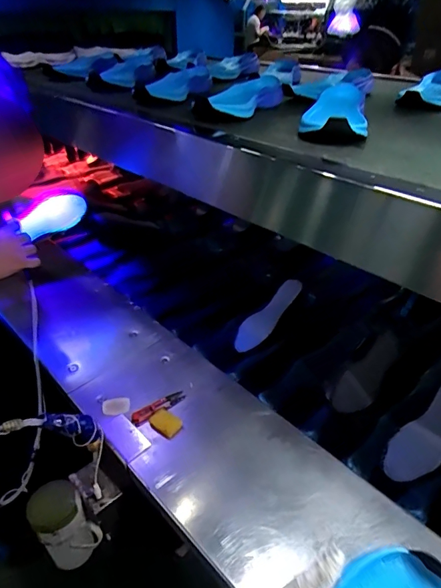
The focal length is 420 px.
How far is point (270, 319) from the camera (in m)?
0.94
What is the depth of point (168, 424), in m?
0.69
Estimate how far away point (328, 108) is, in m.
0.62
